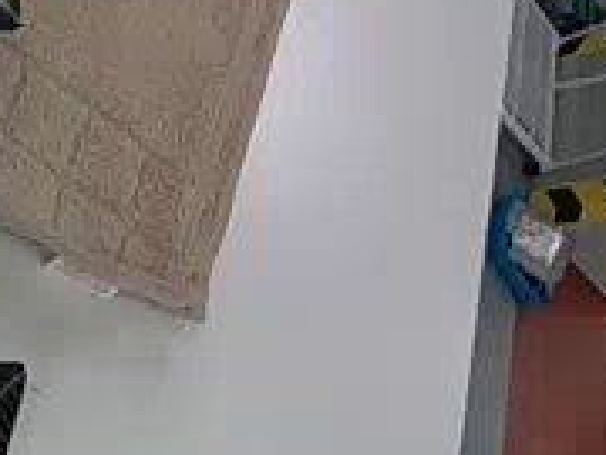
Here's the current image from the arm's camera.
distance from the small white tag located at (82, 278) to the point at (533, 348): 226.1 centimetres
the point at (405, 163) compared to the small white tag located at (82, 278), nearer: the small white tag located at (82, 278)
closer to camera (the point at (331, 72) vs the point at (496, 65)): the point at (331, 72)
the point at (580, 35) ↔ the point at (58, 244) distance: 263.7 centimetres
